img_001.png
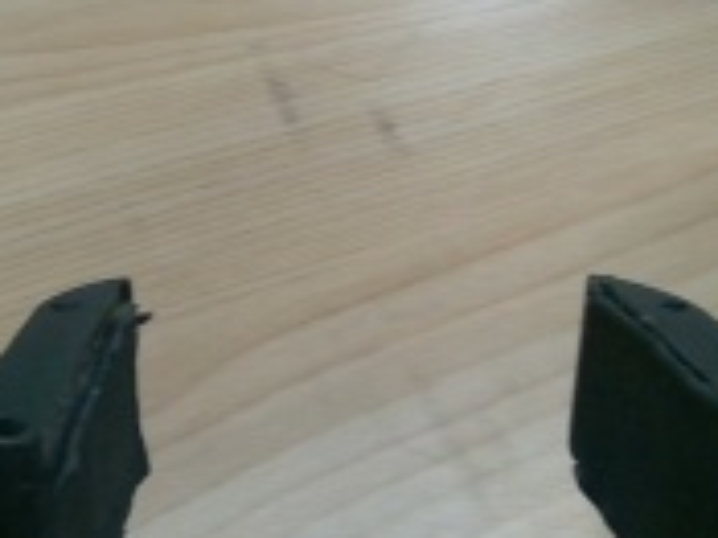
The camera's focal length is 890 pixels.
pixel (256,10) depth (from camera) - 9 in
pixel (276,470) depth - 7 in
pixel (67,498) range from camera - 3 in
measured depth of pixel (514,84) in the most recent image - 9 in
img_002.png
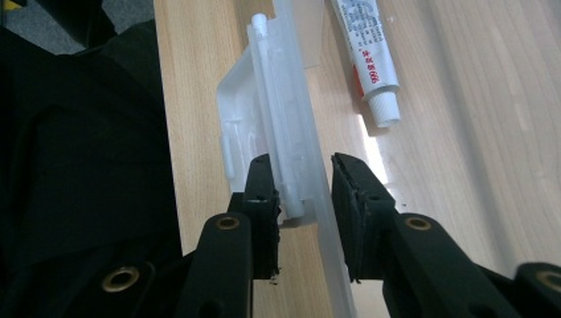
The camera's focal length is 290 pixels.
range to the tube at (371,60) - 6 in
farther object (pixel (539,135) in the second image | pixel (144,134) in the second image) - pixel (144,134) in the second image
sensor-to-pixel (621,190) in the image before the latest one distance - 8 in
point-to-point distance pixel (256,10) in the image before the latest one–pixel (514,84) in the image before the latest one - 3 in
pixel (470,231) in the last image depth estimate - 6 in
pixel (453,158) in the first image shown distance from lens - 8 in
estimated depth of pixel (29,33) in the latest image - 39 in
